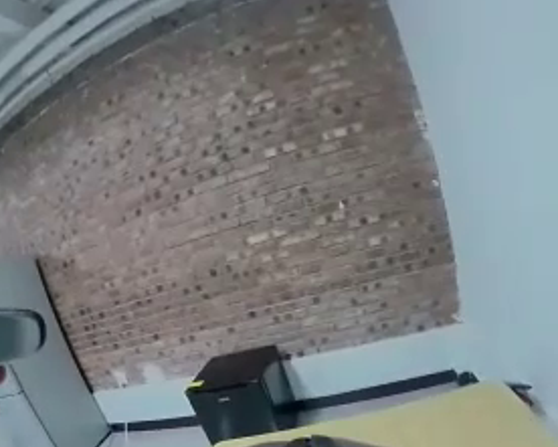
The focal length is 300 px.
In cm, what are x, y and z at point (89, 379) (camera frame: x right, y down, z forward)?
(-150.3, 112.6, 198.5)

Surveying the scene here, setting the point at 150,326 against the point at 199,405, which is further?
the point at 150,326

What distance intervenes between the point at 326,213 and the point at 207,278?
779mm

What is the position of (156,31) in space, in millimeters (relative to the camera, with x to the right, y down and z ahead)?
(-749, -1193, 1759)

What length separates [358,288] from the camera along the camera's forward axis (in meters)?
1.60

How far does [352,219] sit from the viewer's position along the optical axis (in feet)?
5.22

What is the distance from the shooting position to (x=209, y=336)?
1.77 m

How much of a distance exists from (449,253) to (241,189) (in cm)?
118.7

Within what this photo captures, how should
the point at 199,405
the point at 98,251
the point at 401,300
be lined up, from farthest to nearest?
the point at 98,251
the point at 401,300
the point at 199,405

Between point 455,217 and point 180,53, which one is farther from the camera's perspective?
point 180,53

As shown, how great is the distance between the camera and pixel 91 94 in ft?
6.07

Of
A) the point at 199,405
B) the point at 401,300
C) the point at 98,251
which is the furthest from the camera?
the point at 98,251

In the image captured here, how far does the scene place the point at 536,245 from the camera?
70.7cm

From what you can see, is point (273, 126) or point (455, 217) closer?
point (455, 217)

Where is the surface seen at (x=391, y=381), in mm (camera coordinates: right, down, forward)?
(660, 915, 1553)

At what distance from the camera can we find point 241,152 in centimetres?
168.9

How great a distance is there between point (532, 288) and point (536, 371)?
0.971ft

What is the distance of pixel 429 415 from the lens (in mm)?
430

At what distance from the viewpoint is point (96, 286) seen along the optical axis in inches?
75.04

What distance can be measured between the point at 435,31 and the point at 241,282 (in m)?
1.53

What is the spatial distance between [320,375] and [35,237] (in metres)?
2.24

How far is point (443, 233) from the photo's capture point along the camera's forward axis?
150.4 centimetres

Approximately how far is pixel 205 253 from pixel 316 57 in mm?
1236
